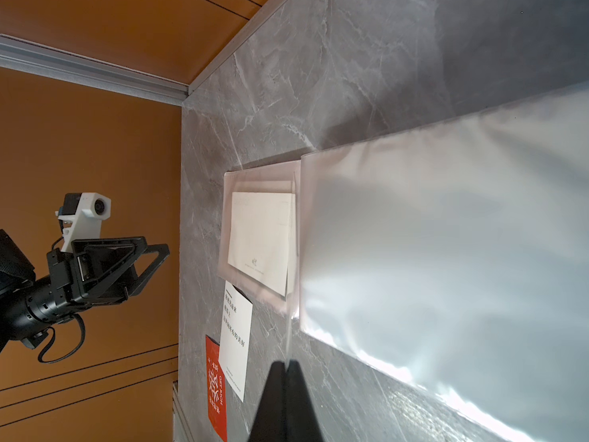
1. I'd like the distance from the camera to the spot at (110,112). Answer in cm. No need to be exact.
59 centimeters
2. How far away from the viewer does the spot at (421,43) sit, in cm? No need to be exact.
18 centimeters
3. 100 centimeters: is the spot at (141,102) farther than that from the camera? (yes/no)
no
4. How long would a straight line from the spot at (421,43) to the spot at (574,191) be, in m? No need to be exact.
0.12 meters
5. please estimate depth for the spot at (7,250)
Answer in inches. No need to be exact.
12 inches
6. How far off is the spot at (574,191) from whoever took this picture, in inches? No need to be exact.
4 inches
